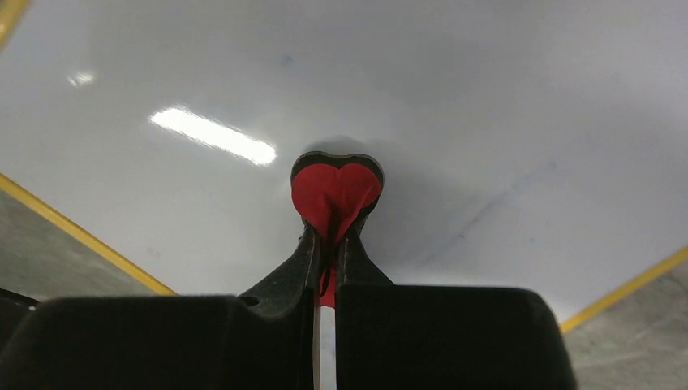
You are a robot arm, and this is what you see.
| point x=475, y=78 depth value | 0.139 m. |
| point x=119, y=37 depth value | 0.131 m. |
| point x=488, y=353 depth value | 0.030 m. |
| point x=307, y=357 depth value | 0.060 m. |
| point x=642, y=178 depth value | 0.159 m. |
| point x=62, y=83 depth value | 0.137 m. |
